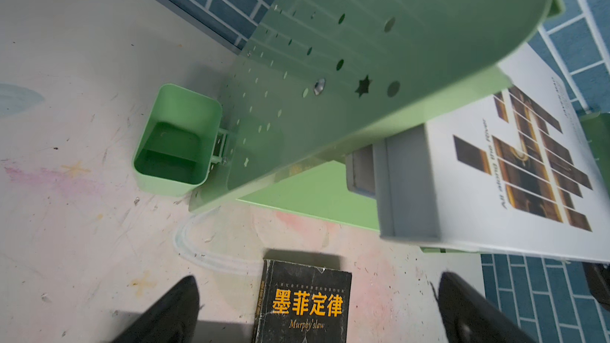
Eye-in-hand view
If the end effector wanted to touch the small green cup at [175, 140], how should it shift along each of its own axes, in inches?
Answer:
7.0 inches to the left, 2.1 inches down, 8.8 inches forward
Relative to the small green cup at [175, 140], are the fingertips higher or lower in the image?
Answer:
lower
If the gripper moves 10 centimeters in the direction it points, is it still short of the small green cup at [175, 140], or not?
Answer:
yes
